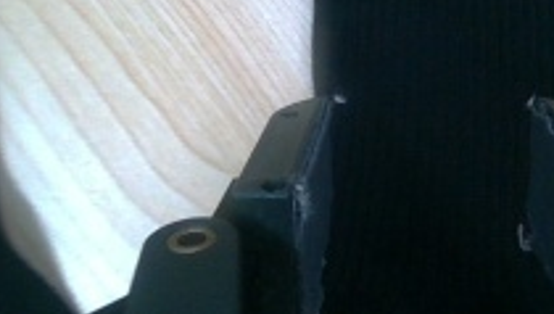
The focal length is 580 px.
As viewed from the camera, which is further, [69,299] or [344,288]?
[69,299]

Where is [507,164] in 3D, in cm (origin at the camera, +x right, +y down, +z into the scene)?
(5.5, 0.2, 13.1)

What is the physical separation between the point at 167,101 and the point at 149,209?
0.029 metres

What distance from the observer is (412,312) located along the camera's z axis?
0.118 m

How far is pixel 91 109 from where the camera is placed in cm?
16.0

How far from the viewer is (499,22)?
0.482ft

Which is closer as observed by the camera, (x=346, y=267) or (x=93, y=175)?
(x=346, y=267)

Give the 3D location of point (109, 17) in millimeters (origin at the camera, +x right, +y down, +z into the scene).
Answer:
(-46, -39, 168)

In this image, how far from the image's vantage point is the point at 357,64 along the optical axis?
0.480ft

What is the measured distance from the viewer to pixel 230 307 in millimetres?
61

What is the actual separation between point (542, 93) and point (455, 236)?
0.150 feet

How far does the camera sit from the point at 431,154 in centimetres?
13.4

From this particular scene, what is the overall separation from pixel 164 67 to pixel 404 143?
0.226ft

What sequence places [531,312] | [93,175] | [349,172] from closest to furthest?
[531,312]
[349,172]
[93,175]

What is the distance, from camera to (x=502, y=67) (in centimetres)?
14.2

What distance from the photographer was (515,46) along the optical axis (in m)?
0.144

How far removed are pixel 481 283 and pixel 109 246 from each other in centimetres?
8.9

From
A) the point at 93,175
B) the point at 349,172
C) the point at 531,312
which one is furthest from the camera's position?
the point at 93,175

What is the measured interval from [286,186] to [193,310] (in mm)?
21

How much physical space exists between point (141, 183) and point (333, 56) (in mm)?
58

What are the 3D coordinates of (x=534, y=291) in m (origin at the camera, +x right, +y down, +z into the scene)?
(0.055, 0.029, 0.117)

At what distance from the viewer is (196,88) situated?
0.158 meters
